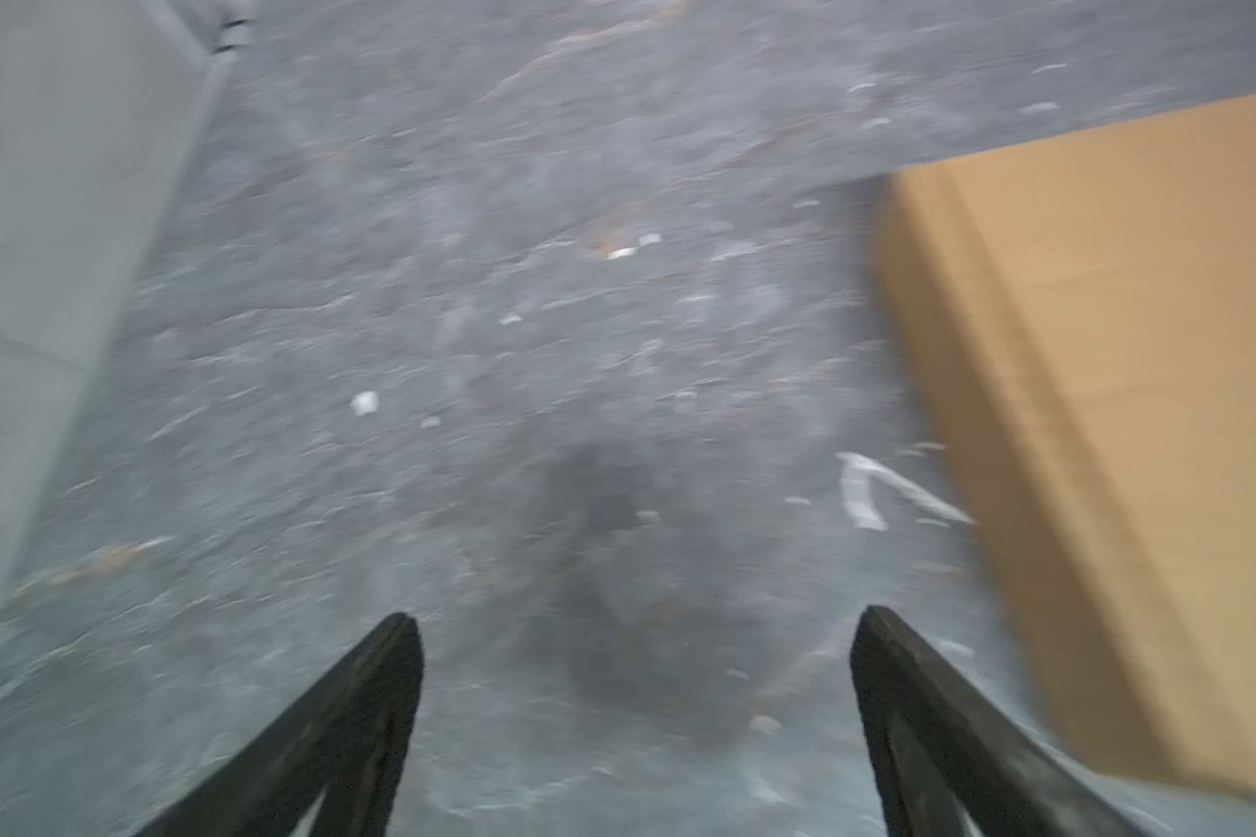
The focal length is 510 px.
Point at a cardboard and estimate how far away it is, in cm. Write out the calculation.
Pixel: (1127, 274)
Endpoints: (1122, 124), (1122, 775)
Size in the image = 775 - 124 = 651 px
Physical size: about 18.7 cm
Distance from the camera = focal length * physical size / size in the image = 510 * 18.7 / 651 = 14.6 cm
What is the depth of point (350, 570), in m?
0.195
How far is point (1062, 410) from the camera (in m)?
0.144
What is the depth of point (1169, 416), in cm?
13.9
